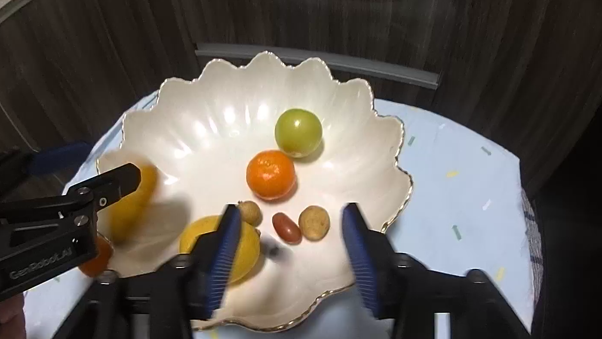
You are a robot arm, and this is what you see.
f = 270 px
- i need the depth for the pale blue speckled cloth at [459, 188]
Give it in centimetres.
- ~23.5 centimetres
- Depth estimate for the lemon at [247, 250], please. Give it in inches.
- ~7.0 inches
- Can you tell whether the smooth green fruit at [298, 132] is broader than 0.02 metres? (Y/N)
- Y
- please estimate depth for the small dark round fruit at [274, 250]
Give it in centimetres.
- ~21.4 centimetres
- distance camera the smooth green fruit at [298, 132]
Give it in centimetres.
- ~24.8 centimetres
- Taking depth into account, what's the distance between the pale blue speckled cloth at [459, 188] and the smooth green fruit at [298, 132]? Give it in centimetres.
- ~17.9 centimetres
